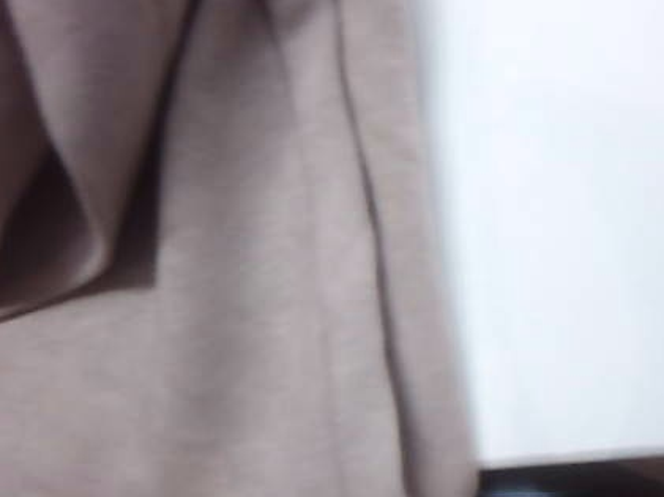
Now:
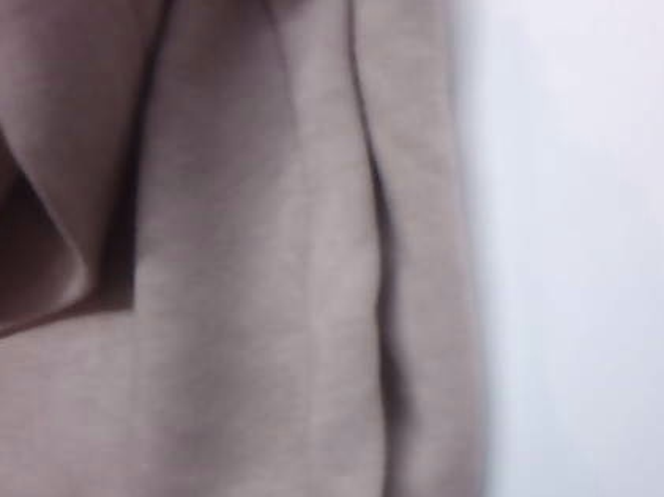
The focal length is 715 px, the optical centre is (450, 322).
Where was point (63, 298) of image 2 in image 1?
[78, 278]
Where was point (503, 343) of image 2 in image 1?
[466, 303]
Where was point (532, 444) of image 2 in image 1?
[492, 388]
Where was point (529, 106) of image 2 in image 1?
[482, 102]
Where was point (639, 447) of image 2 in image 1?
[581, 383]
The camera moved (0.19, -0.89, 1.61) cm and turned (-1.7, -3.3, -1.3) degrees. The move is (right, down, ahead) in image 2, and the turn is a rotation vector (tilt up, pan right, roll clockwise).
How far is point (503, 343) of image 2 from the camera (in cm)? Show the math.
Same point in image 1: (466, 303)
Lens distortion: small
With the camera's turn undone = (466, 303) rotated by (1.7, 3.3, 1.3) degrees = (508, 282)
Disparity in y = 282 - 343 = -61 px
Pixels from centre = 282 - 322 = -40 px
Depth = (focal length * move down - pixels from centre * move ahead) / disparity = (715 * (-0.89) - (-40) * 1.61) / (-61) = (-636.35 - (-64.4)) / (-61) = -571.95 / (-61) = 9.4 cm
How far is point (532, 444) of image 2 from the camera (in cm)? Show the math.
Same point in image 1: (492, 388)
Lens distortion: small
With the camera's turn undone = (492, 388) rotated by (1.7, 3.3, 1.3) degrees = (532, 368)
Disparity in y = 368 - 444 = -76 px
Pixels from centre = 368 - 322 = 46 px
Depth = (focal length * move down - pixels from centre * move ahead) / disparity = (715 * (-0.89) - 46 * 1.61) / (-76) = (-636.35 - 74.06) / (-76) = -710.41 / (-76) = 9.3 cm
